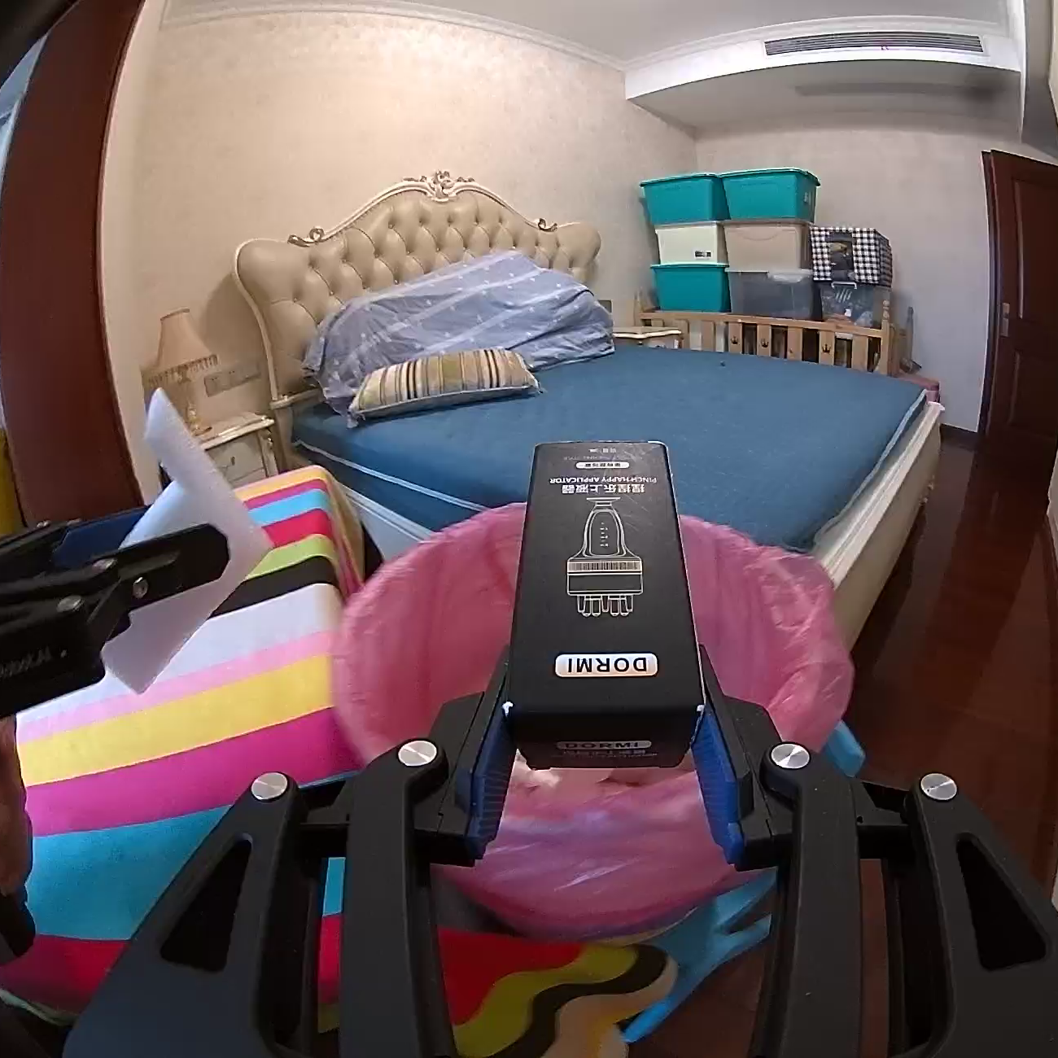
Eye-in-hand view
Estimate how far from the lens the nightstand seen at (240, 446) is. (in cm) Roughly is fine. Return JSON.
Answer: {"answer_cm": 139}
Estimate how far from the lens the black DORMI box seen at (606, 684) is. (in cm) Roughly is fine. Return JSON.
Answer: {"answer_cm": 9}
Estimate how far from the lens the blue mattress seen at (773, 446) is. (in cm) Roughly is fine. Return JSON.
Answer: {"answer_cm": 88}
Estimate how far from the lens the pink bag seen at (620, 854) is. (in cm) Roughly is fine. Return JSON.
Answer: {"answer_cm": 13}
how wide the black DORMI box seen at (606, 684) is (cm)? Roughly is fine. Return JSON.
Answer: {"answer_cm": 4}
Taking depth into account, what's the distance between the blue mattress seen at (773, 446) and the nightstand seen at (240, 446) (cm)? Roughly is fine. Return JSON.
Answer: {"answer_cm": 166}
